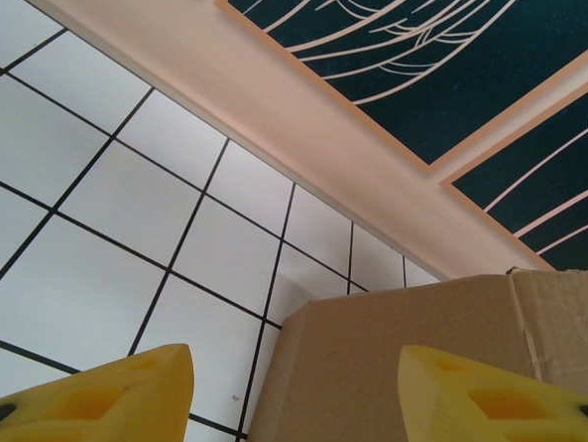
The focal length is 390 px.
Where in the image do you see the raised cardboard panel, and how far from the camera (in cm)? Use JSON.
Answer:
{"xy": [371, 350], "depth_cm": 28.7}

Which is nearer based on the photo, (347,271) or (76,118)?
(76,118)

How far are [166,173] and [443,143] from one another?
32.8 cm

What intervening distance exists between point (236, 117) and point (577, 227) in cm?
49.1

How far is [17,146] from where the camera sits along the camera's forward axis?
1.005 ft

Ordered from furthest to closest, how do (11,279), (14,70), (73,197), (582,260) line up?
(582,260)
(14,70)
(73,197)
(11,279)

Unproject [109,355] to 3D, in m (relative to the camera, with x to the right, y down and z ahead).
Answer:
(-0.129, 0.094, 0.272)

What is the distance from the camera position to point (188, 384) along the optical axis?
90 millimetres

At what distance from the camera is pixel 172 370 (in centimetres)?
7.9

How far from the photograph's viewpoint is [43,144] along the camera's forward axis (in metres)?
0.320

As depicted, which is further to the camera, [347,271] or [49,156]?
[347,271]

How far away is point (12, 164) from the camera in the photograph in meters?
0.297

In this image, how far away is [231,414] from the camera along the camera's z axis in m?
0.303

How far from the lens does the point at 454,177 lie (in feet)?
1.688

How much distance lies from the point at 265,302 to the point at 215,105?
0.840 ft

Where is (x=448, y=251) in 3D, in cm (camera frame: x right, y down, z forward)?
(24.0, 4.8, 61.0)

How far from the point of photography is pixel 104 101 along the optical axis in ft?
1.255

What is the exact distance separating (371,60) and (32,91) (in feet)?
1.084
